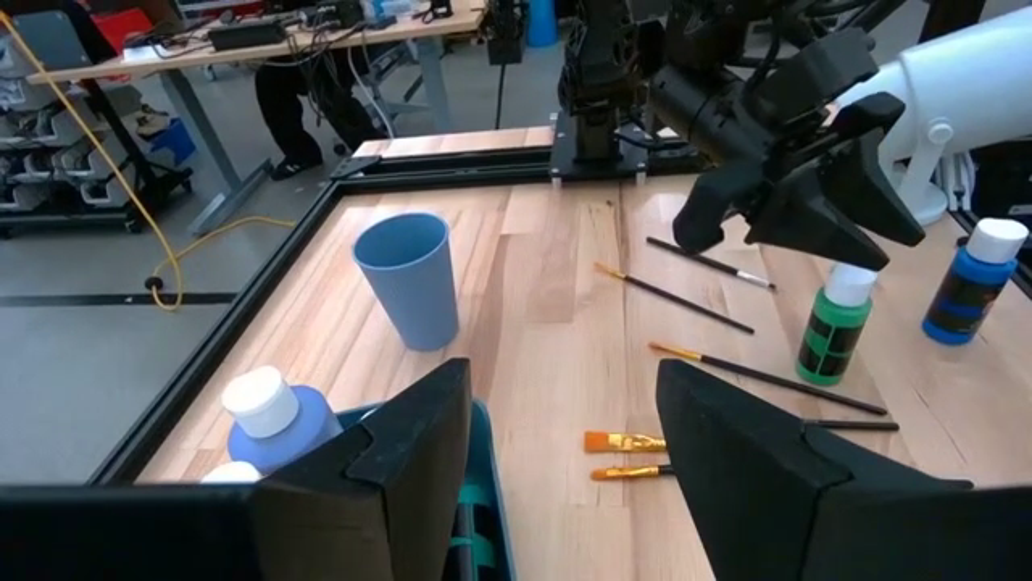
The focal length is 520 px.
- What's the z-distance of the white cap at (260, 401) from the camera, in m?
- Roughly 0.234 m
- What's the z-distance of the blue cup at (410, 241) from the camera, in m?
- Roughly 0.465 m
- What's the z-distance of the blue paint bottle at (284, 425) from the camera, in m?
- Roughly 0.242 m
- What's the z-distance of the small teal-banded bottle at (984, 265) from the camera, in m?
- Roughly 0.364 m
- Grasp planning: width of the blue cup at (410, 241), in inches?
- Roughly 2.6 in
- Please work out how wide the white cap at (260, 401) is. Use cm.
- Roughly 2.6 cm
